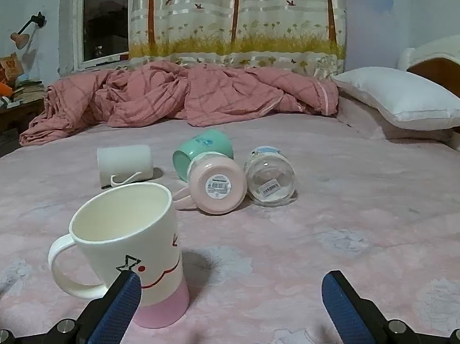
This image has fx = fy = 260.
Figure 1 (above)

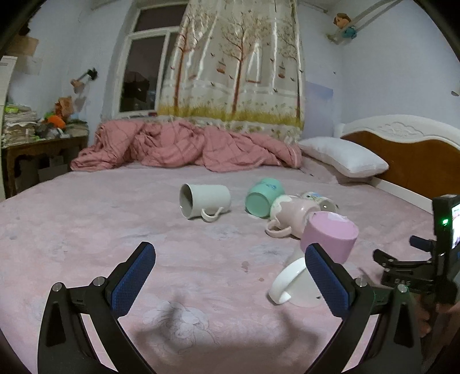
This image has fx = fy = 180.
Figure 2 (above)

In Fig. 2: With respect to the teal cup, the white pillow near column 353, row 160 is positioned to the right in the frame.
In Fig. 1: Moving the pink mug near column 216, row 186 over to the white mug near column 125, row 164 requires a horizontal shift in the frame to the left.
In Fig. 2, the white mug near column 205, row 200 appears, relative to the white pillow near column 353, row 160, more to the left.
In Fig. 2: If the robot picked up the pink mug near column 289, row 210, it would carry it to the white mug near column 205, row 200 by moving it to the left in the frame.
